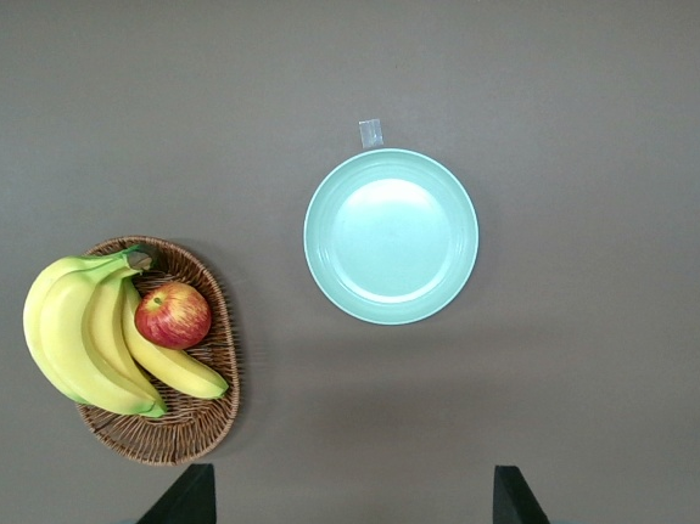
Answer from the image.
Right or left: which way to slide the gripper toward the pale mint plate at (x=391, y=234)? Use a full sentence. Relative to the gripper, the pale mint plate at (x=391, y=234) is on the right.
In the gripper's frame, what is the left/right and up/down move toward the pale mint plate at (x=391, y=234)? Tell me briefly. Go 1.6 cm right and 10.1 cm up.
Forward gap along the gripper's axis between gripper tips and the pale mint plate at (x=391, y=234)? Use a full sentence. In the pointing direction, the distance still to close between the jaws and the pale mint plate at (x=391, y=234) is 39.5 cm.
